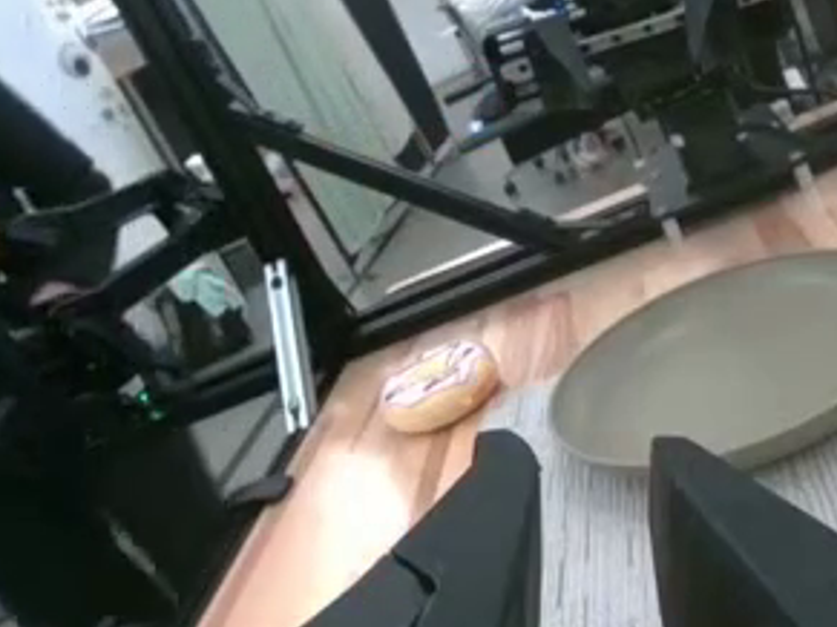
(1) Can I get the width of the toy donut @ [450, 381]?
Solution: The true width of the toy donut @ [450, 381] is 8.2 cm.
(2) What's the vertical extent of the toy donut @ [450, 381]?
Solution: In this pose, the height of the toy donut @ [450, 381] is 2.8 cm.
